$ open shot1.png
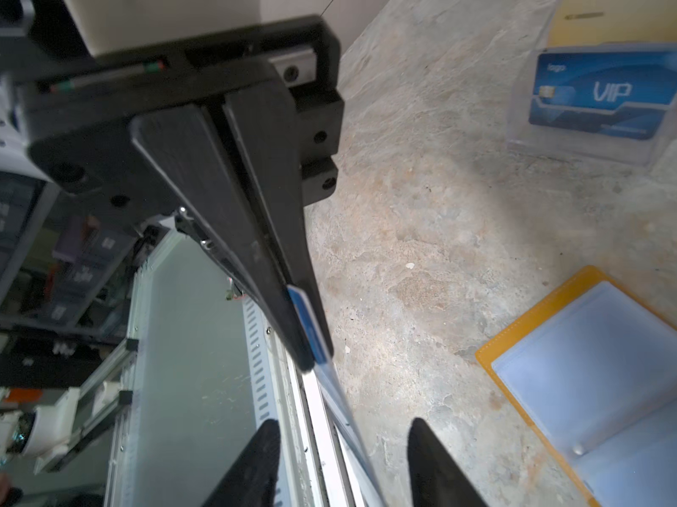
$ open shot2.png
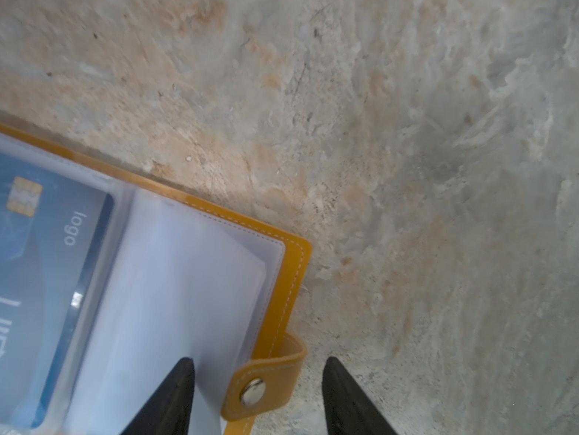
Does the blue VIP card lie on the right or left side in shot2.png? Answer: left
